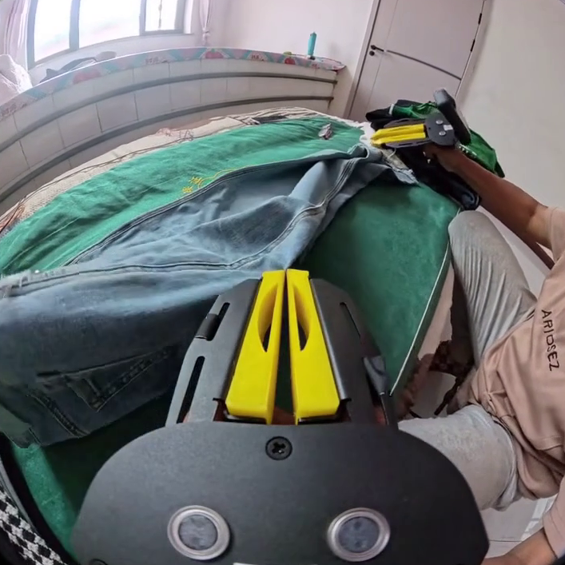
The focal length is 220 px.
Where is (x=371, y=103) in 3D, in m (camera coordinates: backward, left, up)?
(-1.877, -0.966, 1.949)

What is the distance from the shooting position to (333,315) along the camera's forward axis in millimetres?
93

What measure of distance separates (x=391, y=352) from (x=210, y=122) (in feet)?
3.076

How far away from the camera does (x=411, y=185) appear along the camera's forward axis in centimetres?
59.1

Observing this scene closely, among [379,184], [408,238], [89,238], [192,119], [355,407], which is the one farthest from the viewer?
[192,119]

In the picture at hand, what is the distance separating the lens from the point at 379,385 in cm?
6.7

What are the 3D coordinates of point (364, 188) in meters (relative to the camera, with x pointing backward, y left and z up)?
(-0.503, -0.200, 0.231)

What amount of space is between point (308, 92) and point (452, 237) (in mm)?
2248

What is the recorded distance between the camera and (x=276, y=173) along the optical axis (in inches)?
18.88

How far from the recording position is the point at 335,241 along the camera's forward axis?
37.6 centimetres

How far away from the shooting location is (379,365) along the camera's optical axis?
0.240 feet

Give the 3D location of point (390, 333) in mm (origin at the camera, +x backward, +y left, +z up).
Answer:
(-288, -150, -71)

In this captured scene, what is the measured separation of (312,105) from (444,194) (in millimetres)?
2125

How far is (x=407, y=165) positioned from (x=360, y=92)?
2.118 metres

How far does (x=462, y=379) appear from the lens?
1.356ft

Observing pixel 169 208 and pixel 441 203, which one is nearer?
pixel 169 208

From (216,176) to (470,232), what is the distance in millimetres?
594

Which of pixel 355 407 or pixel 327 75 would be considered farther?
pixel 327 75

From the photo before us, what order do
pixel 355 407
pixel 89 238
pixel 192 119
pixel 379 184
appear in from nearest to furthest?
pixel 355 407, pixel 89 238, pixel 379 184, pixel 192 119

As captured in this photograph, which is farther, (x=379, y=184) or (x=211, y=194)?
(x=379, y=184)

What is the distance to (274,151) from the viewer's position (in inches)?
22.89

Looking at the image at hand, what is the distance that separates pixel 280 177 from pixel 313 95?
2.217m

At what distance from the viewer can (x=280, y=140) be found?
636 mm
